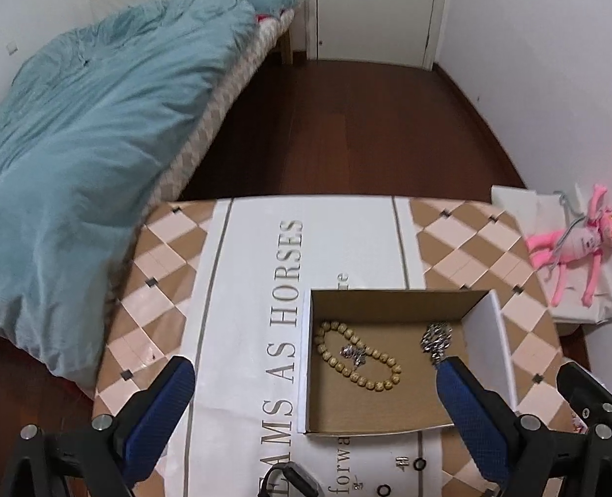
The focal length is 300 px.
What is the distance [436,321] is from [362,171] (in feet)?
3.03

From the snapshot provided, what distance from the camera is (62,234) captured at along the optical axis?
0.25m

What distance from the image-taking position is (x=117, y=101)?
16.24 inches

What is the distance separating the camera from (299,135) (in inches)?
50.97

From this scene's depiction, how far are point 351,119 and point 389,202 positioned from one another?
1.12 m

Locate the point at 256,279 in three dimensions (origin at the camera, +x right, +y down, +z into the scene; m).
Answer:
(-0.057, 0.035, 0.342)

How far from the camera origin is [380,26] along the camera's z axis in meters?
1.65

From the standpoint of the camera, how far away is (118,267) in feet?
1.11

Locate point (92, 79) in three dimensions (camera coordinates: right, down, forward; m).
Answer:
(-0.610, -0.499, 0.600)

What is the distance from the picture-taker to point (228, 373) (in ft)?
0.91

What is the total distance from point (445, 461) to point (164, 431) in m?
0.27

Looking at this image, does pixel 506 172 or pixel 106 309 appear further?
pixel 506 172

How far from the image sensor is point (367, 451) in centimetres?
22.8

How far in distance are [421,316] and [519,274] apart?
0.18m

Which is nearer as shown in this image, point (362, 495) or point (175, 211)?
point (362, 495)

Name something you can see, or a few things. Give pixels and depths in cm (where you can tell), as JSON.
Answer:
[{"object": "cardboard box", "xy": [491, 331], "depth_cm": 23.5}, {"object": "beaded bracelet", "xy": [356, 363]}, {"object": "worktop", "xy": [258, 282], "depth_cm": 34.0}, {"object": "teal duvet", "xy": [66, 159], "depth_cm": 28.1}]

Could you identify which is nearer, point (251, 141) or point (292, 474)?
point (292, 474)

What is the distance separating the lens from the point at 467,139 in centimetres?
130.7
